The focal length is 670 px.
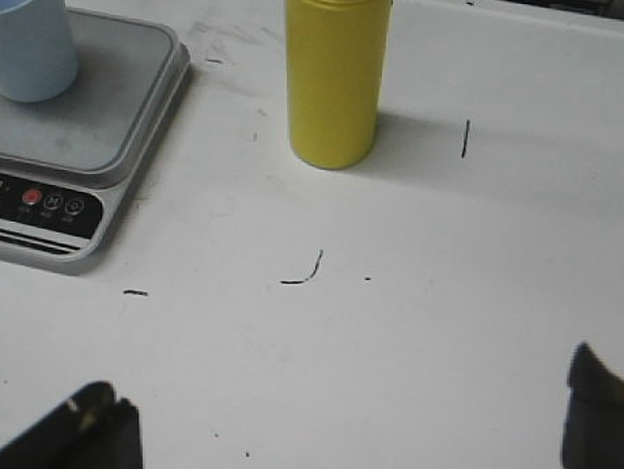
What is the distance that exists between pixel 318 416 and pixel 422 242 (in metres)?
0.14

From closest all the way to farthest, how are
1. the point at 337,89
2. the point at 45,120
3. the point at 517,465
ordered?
the point at 517,465 < the point at 337,89 < the point at 45,120

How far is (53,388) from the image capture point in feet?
1.30

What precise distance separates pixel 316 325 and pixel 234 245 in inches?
3.17

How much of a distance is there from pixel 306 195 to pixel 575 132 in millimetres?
216

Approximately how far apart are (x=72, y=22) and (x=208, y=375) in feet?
0.95

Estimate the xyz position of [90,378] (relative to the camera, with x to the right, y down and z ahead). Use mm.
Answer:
(-130, 85, 400)

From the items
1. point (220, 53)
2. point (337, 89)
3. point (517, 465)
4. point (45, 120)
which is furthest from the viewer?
point (220, 53)

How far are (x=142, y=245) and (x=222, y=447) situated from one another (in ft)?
0.48

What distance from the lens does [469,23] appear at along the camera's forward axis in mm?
578

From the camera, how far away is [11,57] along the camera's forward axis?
42.1 cm

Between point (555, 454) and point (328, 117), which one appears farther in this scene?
point (328, 117)

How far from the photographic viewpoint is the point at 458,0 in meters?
0.59

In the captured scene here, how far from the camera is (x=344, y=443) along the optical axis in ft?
1.24

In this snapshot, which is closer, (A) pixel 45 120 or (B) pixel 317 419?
(B) pixel 317 419

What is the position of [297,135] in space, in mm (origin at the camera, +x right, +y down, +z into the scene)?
(-11, -70, 476)

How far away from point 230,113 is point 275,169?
6.4 cm

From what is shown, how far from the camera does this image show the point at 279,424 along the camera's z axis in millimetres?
384

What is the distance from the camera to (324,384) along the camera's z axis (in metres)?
0.40

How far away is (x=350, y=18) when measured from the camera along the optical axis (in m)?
0.37

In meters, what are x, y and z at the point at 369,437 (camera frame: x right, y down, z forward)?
(0.033, 0.116, 0.381)

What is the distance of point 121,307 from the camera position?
0.42m
